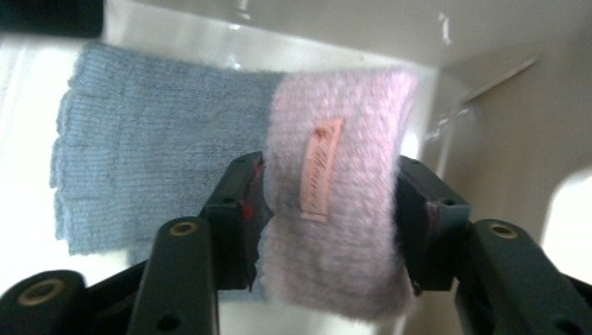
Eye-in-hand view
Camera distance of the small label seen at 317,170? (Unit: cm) 9.0 cm, roughly.
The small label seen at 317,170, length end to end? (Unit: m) Around 0.030 m long.
